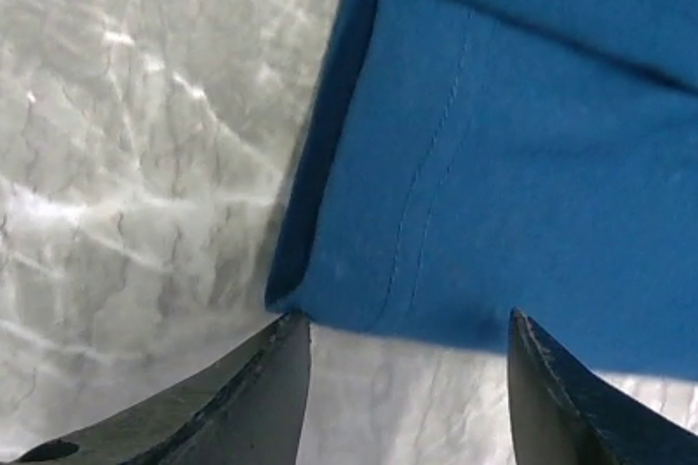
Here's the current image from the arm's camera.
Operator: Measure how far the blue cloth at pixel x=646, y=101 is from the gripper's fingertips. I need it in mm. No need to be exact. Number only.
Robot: 79
